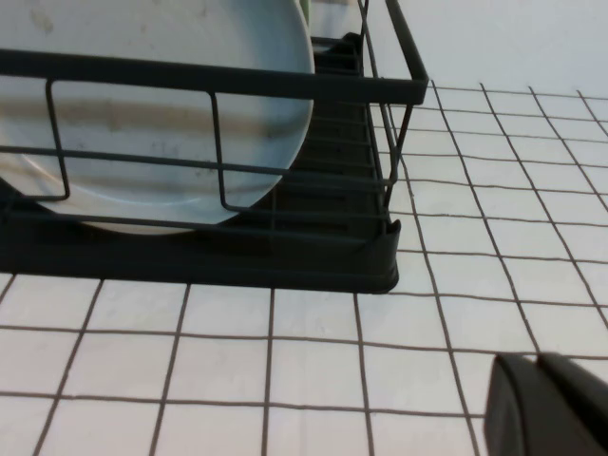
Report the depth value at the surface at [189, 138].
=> approximately 352 millimetres
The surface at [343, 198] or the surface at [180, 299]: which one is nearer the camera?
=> the surface at [180, 299]
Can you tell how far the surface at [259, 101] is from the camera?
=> approximately 339 millimetres
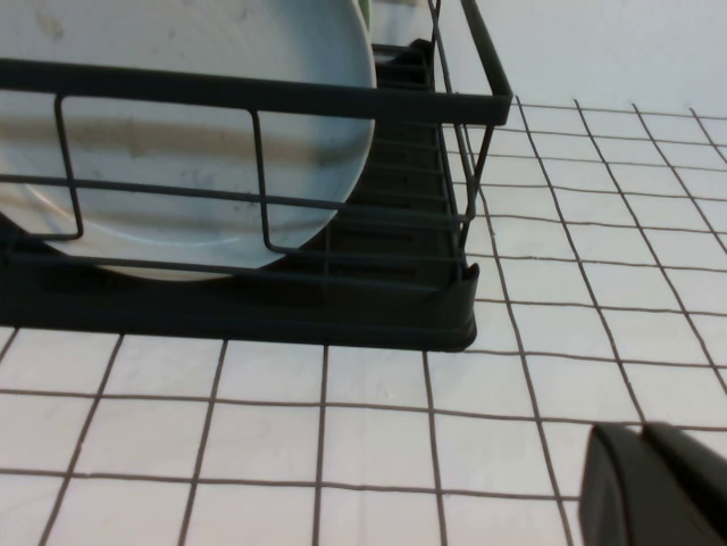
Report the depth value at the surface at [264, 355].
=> approximately 338 millimetres
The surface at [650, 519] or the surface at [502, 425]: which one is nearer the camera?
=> the surface at [650, 519]
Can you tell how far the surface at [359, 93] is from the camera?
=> approximately 263 millimetres
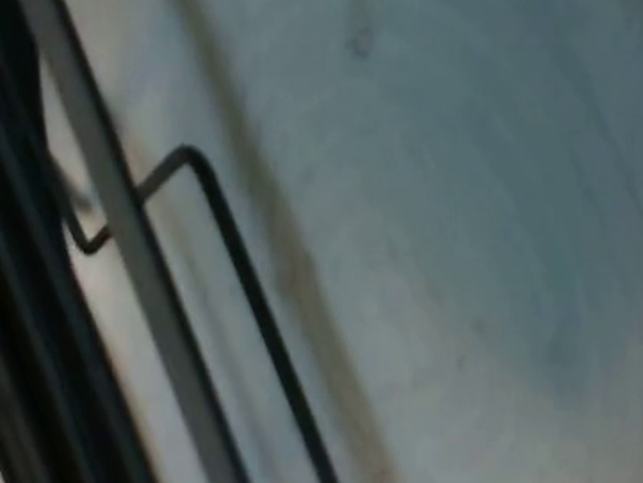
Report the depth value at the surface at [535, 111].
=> approximately 146 millimetres
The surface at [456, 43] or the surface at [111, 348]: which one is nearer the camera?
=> the surface at [456, 43]
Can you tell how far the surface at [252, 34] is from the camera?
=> approximately 192 millimetres
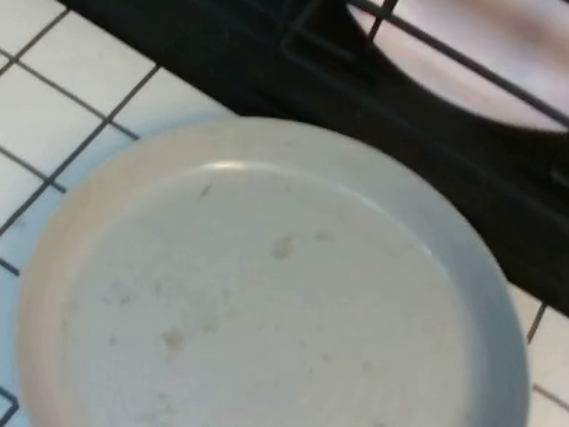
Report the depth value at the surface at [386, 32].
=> approximately 389 millimetres
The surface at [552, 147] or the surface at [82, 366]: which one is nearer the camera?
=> the surface at [82, 366]
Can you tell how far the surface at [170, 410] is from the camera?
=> approximately 319 millimetres
